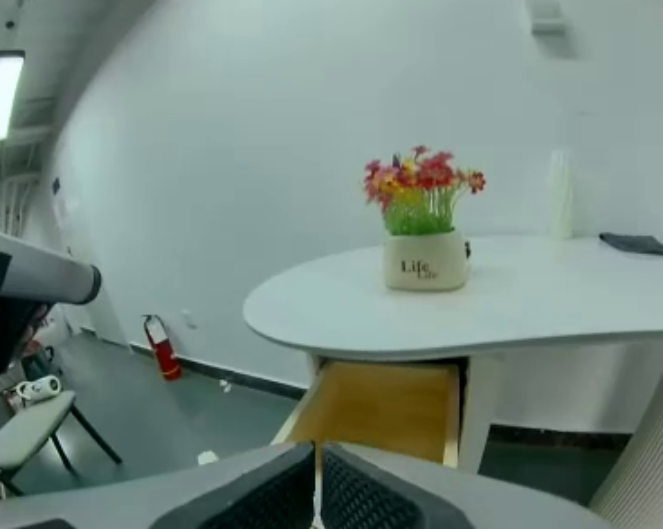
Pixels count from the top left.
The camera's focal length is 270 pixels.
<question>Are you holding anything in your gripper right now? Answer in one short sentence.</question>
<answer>No, nothing can be seen held in my gripper.</answer>
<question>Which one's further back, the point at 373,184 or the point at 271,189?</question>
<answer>point at 271,189</answer>
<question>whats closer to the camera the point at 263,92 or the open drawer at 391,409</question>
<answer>open drawer at 391,409</answer>
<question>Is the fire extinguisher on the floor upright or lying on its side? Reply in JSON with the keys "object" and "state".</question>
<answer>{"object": "fire extinguisher", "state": "upright"}</answer>
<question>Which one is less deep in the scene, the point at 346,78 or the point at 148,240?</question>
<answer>point at 346,78</answer>
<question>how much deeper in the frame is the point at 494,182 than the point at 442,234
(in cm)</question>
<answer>30.5</answer>
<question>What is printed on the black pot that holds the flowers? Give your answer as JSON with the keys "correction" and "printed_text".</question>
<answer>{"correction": "The pot is white or cream, not black", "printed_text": "Life"}</answer>
